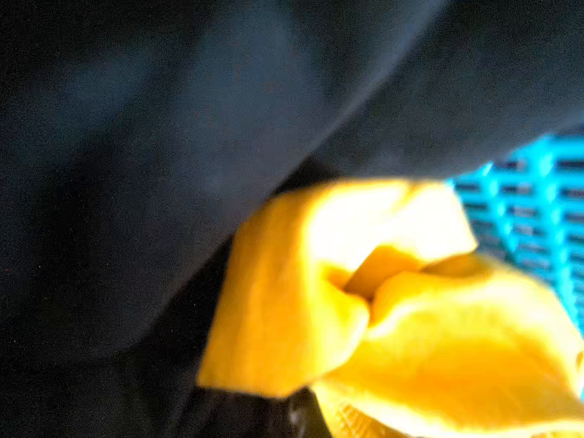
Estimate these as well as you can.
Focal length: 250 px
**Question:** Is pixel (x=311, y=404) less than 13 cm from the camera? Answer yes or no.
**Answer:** yes

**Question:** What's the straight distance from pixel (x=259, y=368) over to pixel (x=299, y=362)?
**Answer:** About 1.4 cm apart.

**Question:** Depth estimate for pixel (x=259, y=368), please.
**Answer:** I'd say 8.9 cm.

